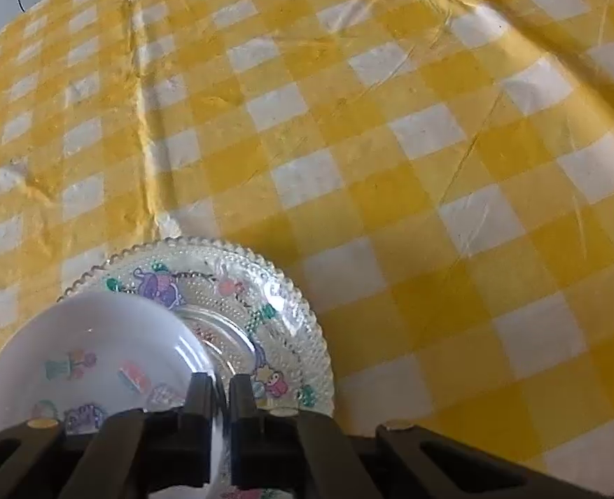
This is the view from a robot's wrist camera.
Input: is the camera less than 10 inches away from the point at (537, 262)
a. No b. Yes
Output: b
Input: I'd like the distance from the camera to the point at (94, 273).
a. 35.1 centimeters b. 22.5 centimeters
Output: b
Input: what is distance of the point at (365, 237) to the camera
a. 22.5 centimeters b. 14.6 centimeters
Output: a
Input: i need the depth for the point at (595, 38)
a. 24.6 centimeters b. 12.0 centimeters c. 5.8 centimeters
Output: a
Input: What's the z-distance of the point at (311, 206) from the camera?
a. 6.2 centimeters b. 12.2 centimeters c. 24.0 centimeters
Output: c
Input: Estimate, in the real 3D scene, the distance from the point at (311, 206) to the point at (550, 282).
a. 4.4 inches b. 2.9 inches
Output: a
